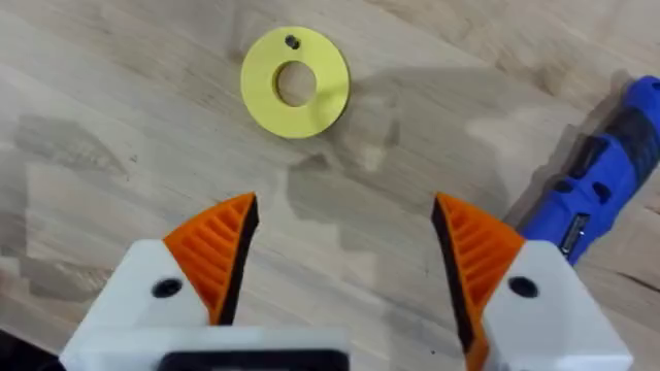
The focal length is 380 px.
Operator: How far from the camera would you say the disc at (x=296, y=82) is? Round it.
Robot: It's 32 centimeters away.
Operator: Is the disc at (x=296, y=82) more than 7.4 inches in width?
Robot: no
